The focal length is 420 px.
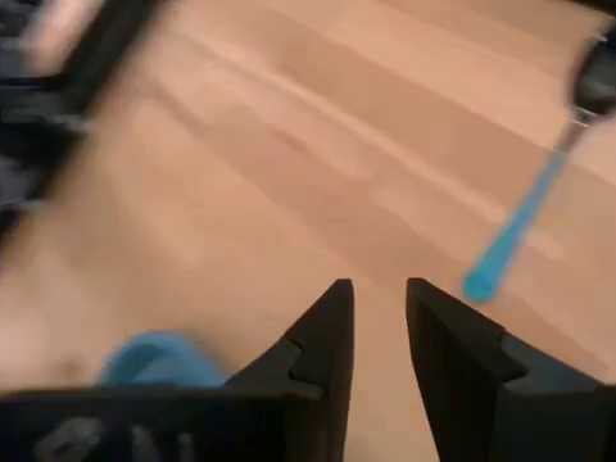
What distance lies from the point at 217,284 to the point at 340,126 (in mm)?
168

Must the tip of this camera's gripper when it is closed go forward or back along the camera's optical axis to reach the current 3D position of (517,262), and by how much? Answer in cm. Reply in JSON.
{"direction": "forward", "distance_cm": 14.8}

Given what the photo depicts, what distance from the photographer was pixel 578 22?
0.27 meters

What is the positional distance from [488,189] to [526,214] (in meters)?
0.03

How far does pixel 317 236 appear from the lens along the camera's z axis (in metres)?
0.33

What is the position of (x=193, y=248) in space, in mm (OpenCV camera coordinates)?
(-102, 16, 385)

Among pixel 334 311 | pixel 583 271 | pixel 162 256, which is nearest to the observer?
pixel 334 311

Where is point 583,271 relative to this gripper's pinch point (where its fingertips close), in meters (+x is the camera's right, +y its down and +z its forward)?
(0.146, 0.006, 0.129)

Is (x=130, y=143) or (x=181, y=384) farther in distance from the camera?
(x=130, y=143)

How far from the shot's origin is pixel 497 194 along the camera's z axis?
27.1 centimetres

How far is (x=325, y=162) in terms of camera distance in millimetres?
341

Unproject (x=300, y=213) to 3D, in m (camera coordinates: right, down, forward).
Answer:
(-0.005, -0.014, 0.341)

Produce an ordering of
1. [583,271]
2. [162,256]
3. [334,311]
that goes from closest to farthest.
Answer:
[334,311] → [583,271] → [162,256]

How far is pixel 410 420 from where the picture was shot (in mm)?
266

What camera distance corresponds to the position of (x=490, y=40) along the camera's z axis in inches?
11.72

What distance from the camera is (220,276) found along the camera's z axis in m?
0.36

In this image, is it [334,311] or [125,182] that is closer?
[334,311]

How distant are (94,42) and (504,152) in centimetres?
46.5

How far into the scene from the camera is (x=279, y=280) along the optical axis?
0.34 metres

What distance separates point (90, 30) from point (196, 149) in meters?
0.23

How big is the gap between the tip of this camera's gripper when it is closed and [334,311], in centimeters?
2.9

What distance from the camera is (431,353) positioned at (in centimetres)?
8.6

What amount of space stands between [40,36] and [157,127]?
27.3 centimetres

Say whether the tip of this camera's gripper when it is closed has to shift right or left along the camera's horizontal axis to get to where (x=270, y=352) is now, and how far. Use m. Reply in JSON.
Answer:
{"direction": "left", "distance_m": 0.027}

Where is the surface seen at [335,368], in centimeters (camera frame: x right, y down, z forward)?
(0.4, 2.1, 6.4)

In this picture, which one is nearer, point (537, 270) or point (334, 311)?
point (334, 311)

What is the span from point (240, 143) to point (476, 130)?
0.21m
